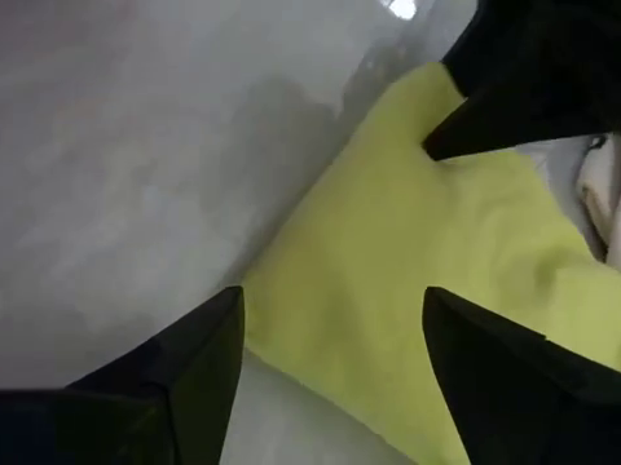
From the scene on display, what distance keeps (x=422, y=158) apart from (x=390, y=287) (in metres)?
0.070

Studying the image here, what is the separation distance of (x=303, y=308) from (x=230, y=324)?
74mm

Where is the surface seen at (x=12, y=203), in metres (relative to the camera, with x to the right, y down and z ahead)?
(-0.094, -0.009, 0.129)

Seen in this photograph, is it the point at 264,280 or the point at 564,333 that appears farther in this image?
the point at 564,333

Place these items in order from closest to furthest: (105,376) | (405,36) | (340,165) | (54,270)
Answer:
(105,376) → (54,270) → (340,165) → (405,36)

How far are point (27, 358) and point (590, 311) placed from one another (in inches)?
10.82

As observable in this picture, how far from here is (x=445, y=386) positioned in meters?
0.094

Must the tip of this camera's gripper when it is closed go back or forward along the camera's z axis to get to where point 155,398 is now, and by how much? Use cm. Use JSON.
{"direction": "back", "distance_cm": 5.4}

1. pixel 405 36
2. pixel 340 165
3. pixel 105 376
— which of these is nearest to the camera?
pixel 105 376

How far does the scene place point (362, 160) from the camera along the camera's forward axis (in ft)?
0.624

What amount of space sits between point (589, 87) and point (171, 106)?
164 mm

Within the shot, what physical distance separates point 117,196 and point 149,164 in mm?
18

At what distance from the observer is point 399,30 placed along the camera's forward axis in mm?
266

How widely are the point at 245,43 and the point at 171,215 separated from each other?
0.093 metres

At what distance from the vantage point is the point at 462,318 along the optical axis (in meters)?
0.087

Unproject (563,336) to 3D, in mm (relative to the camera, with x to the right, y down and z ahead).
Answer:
(138, 57, 228)

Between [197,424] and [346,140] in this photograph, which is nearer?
[197,424]

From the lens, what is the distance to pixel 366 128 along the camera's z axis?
0.652 ft

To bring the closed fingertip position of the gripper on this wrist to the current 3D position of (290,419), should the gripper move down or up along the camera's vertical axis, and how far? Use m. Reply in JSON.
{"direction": "down", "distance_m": 0.054}

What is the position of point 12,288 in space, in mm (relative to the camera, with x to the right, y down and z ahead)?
(-90, 17, 125)

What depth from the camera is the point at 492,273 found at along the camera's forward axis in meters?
0.217

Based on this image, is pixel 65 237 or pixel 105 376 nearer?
pixel 105 376

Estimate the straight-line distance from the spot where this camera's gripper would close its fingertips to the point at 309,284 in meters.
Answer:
0.054

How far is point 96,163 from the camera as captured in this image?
0.478ft

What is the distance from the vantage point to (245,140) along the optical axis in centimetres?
18.3

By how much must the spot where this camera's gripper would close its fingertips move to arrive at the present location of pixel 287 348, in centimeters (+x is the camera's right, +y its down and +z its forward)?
(-1.7, 2.2, 4.4)

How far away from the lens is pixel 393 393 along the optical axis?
169 millimetres
